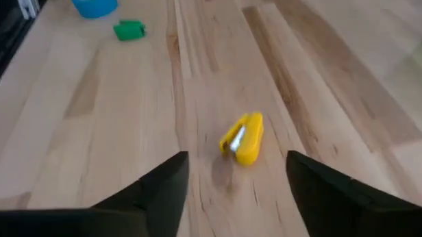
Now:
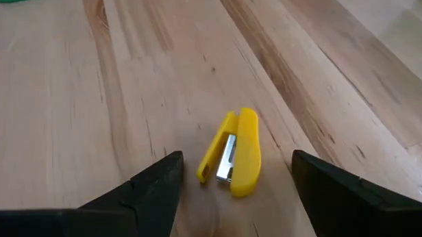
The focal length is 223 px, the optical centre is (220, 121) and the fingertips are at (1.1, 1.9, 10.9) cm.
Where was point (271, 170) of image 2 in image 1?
[269, 153]
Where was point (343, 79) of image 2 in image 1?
[335, 100]
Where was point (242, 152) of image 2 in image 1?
[248, 136]
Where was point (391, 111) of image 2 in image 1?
[367, 124]
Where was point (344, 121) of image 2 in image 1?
[328, 128]
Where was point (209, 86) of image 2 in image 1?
[239, 98]
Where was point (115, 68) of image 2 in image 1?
[181, 83]
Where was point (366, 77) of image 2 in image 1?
[354, 100]
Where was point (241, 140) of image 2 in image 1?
[248, 129]
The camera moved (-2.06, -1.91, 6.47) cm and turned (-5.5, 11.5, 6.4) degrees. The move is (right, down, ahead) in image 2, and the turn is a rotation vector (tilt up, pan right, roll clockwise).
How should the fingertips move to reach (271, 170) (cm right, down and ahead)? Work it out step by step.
Match in image 1: (269, 153)
Lens distortion: small
With the camera's turn undone = (269, 153) rotated by (5.5, -11.5, -6.4) degrees = (225, 128)
Shift in x = 225 - 271 = -46 px
Pixels from centre = 225 - 220 = 5 px
Depth = (focal length * move right - pixels from centre * move ahead) / shift = (223 * (-2.06) - 5 * 6.47) / (-46) = (-459.38 - 32.35) / (-46) = -491.73 / (-46) = 10.7 cm
Right of the camera = (x - centre x) * depth / focal length = (271 - 220) * 10.7 / 223 = 2.4 cm
Down from the camera = (y - centre y) * depth / focal length = (170 - 121) * 10.7 / 223 = 2.4 cm
Offset = (right, down, depth) - fingertips = (2.4, 2.4, 10.7) - (1.1, 1.9, 10.9) = (1.3, 0.5, -0.2) cm
Between the fingers? yes
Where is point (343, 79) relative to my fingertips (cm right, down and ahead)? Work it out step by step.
Match in image 1: (335, 100)
Lens distortion: small
With the camera's turn undone = (335, 100) rotated by (5.5, -11.5, -6.4) degrees = (280, 71)
Shift in x = 280 - 343 = -63 px
Pixels from centre = 280 - 220 = 60 px
Depth = (focal length * move right - pixels from centre * move ahead) / shift = (223 * (-2.06) - 60 * 6.47) / (-63) = (-459.38 - 388.2) / (-63) = -847.58 / (-63) = 13.5 cm
Right of the camera = (x - centre x) * depth / focal length = (343 - 220) * 13.5 / 223 = 7.4 cm
Down from the camera = (y - centre y) * depth / focal length = (79 - 121) * 13.5 / 223 = -2.5 cm
Offset = (right, down, depth) - fingertips = (7.4, -2.5, 13.5) - (1.1, 1.9, 10.9) = (6.3, -4.4, 2.6) cm
Between the fingers? no
